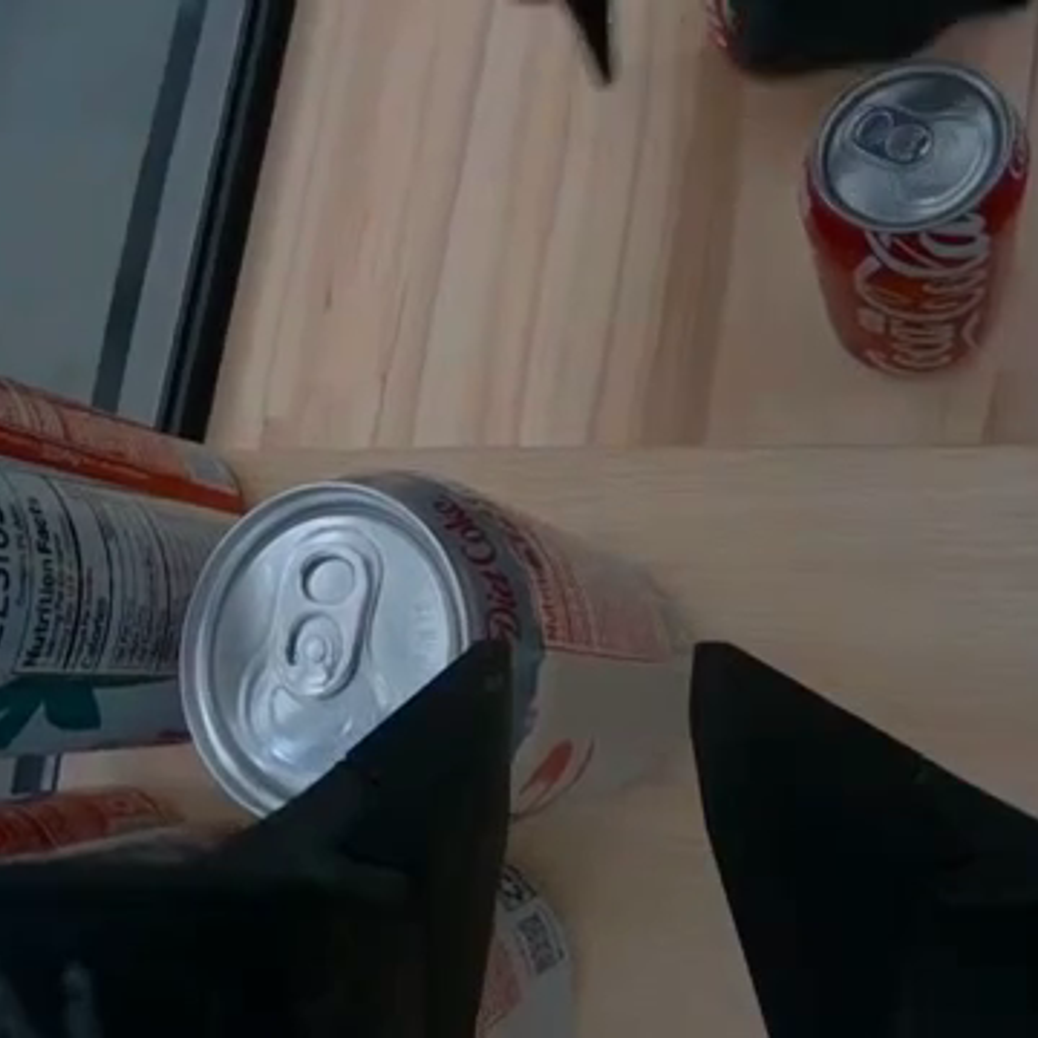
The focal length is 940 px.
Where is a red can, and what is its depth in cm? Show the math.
Position in the image: (918, 162)
Edges: (805, 194), (1013, 238)
Size in pixels = √((1013 - 805)² + (238 - 194)²) = 213 px
Physical size ≈ 6.6 cm
Depth = focal length × physical size / size in pixels = 940 × 6.6 / 213 = 29.1 cm
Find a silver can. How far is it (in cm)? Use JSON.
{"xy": [382, 572], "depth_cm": 14.8}
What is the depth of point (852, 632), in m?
0.23
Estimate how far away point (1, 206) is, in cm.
194.3
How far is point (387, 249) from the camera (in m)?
0.48
